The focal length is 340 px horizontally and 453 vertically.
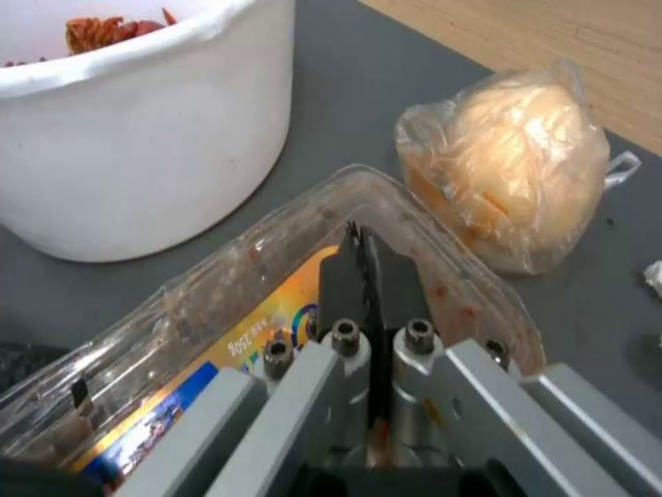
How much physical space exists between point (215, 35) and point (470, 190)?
0.12 metres

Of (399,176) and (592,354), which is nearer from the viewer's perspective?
(592,354)

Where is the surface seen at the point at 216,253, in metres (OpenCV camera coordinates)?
(-0.063, 0.003, 0.182)

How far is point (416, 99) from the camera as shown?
25.6cm

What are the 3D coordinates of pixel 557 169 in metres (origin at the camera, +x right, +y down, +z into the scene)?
(0.100, -0.025, 0.149)

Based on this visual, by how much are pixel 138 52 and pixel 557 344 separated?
0.619 feet

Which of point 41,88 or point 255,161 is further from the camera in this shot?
point 255,161

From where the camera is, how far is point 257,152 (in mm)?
194

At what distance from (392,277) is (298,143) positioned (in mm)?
138

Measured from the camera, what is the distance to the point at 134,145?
136mm

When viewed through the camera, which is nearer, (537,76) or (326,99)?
(537,76)

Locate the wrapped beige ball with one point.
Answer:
[511,166]

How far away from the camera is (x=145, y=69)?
0.391 ft

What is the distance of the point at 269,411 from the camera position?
0.220 feet

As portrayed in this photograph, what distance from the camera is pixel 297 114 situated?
248 millimetres

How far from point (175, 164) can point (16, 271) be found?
114 millimetres

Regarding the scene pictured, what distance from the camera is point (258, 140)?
0.19 m

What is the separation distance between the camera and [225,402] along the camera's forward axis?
2.76 inches
